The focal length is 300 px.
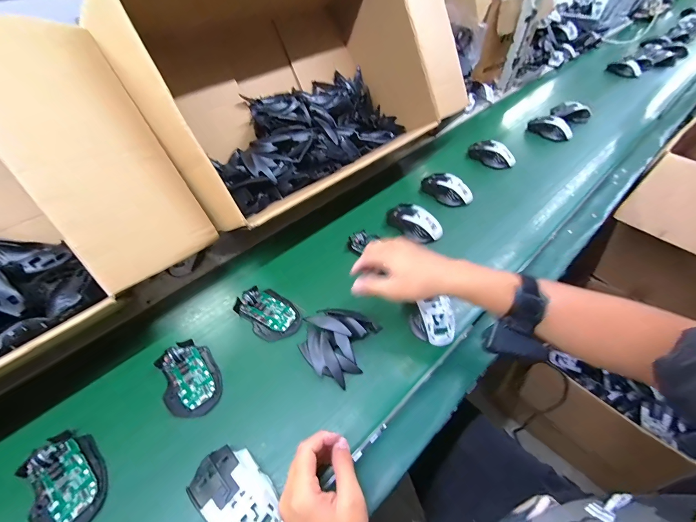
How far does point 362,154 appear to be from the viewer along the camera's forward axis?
680mm

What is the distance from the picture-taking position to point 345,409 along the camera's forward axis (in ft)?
1.354

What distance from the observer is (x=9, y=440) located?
1.477ft

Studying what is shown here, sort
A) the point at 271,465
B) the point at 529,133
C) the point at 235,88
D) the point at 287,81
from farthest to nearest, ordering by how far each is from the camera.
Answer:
the point at 529,133, the point at 287,81, the point at 235,88, the point at 271,465

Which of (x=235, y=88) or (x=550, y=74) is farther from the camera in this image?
(x=550, y=74)

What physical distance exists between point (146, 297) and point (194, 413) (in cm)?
23.5

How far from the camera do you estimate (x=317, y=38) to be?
71.9 centimetres

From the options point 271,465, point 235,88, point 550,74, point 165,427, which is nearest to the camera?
point 271,465

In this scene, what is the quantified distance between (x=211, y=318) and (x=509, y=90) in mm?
1154

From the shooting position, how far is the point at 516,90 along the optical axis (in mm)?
1054

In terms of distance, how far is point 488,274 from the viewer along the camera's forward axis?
38.4 cm

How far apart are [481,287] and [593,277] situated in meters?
0.828

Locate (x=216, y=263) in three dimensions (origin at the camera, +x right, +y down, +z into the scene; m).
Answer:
(-0.255, 0.004, 0.590)

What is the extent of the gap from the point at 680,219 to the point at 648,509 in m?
0.694

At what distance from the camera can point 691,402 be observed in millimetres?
285

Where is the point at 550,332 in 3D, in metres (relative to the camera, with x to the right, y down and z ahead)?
(0.244, 0.086, 0.366)

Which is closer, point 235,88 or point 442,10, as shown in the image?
point 235,88

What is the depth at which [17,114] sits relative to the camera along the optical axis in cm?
34.8

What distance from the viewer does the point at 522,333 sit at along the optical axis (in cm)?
36.1

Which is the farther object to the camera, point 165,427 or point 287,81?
point 287,81

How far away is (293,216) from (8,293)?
464mm

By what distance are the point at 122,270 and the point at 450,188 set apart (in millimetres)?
605

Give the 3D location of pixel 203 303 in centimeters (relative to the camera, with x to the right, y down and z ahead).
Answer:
(-25.2, 7.5, 52.7)
